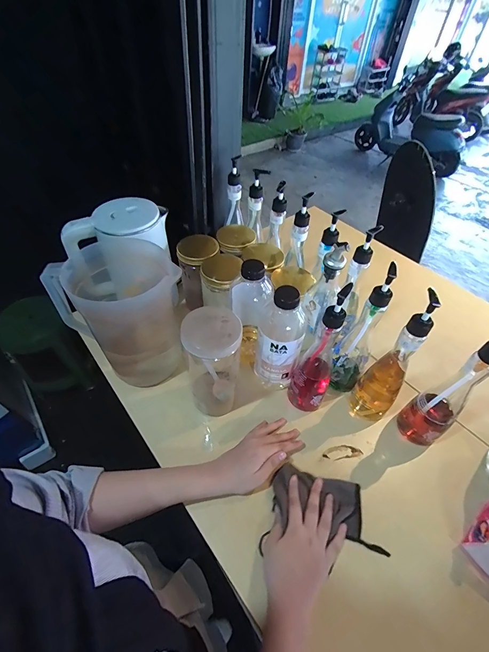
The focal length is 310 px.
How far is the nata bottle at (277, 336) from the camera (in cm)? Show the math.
Edges: (292, 286), (267, 385)
Physical size ≈ 18.4 cm
Apparent size = √((292 - 267)² + (385 - 286)²) = 102 px
Depth = focal length · physical size / apparent size = 310 · 18.4 / 102 = 55.9 cm
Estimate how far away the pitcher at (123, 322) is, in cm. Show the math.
Edges: (134, 239), (134, 386)
Physical size ≈ 27.5 cm
Apparent size = 386 - 239 = 147 px
Depth = focal length · physical size / apparent size = 310 · 27.5 / 147 = 58.0 cm
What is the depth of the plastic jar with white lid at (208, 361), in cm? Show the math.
Edges: (215, 307), (205, 415)
Physical size ≈ 18.8 cm
Apparent size = √((215 - 205)² + (415 - 307)²) = 108 px
Depth = focal length · physical size / apparent size = 310 · 18.8 / 108 = 54.0 cm
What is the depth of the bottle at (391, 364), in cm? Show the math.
Edges: (438, 296), (352, 415)
Physical size ≈ 24.0 cm
Apparent size = √((438 - 352)² + (415 - 296)²) = 147 px
Depth = focal length · physical size / apparent size = 310 · 24.0 / 147 = 50.6 cm
